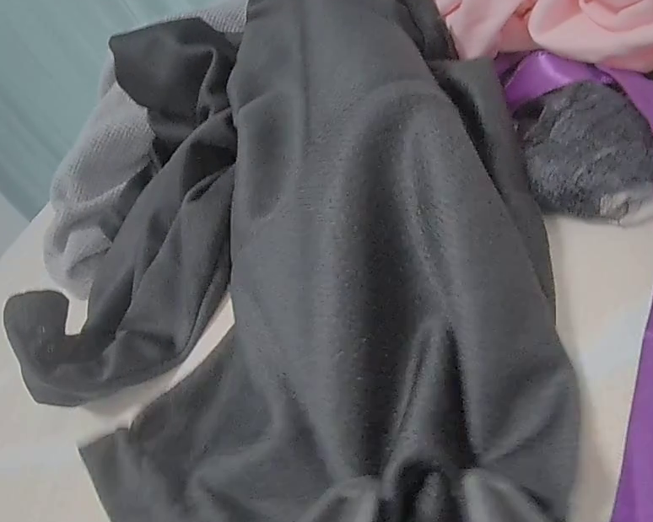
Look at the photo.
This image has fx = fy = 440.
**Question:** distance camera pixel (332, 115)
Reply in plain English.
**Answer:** 0.146 meters.

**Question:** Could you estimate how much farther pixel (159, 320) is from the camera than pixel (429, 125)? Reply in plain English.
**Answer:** 0.056 meters.

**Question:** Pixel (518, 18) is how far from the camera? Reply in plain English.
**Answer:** It's about 0.158 meters away.

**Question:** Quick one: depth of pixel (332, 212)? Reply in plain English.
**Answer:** Somewhere near 0.128 meters.

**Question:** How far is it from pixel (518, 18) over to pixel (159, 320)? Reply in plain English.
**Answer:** Around 0.196 meters, point to point.

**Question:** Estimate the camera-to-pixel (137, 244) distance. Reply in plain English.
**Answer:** 0.213 meters, roughly.

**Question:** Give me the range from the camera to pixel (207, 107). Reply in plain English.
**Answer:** Looks like 0.211 meters.

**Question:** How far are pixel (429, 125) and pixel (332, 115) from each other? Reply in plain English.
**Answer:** Around 0.038 meters, point to point.

